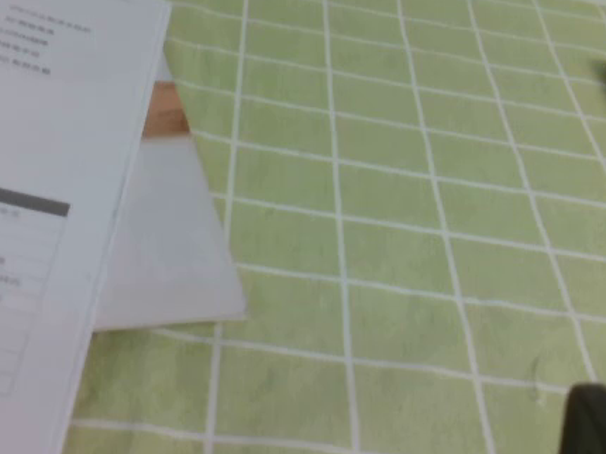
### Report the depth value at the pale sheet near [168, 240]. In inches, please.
Approx. 13.4in.

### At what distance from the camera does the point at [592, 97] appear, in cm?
Approx. 51.3cm.

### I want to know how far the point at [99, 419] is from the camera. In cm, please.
Approx. 27.6cm.

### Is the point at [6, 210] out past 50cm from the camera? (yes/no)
No.

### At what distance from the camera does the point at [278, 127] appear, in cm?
Approx. 41.6cm.

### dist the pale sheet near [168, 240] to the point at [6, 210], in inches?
Approx. 2.4in.

